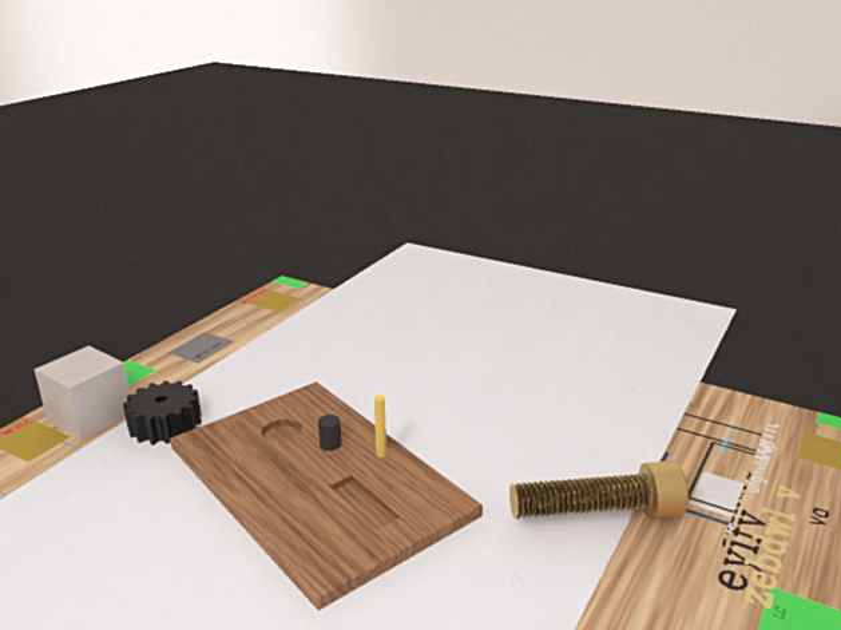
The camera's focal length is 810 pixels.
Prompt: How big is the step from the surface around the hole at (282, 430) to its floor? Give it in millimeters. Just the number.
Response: 5

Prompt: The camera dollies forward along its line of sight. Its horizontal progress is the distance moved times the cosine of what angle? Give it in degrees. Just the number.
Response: 26

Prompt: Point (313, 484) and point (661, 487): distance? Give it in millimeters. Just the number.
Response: 195

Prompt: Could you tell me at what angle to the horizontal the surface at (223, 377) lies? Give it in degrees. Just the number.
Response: 0

